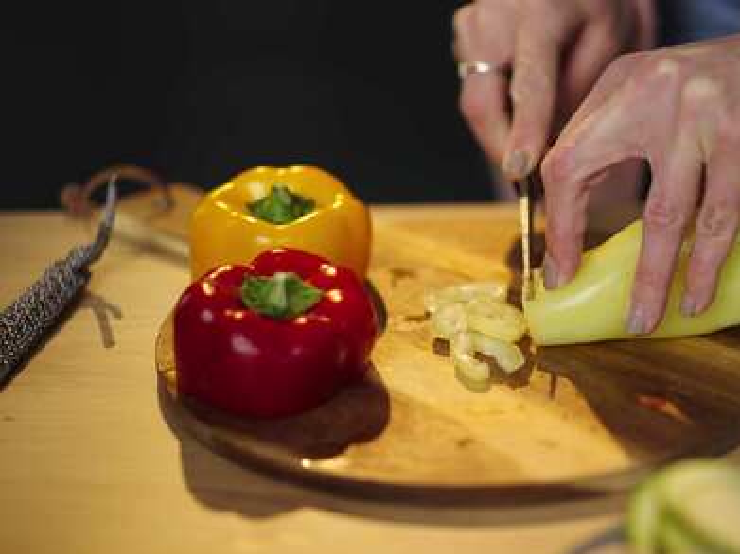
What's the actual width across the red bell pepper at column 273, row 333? About 8.0 cm
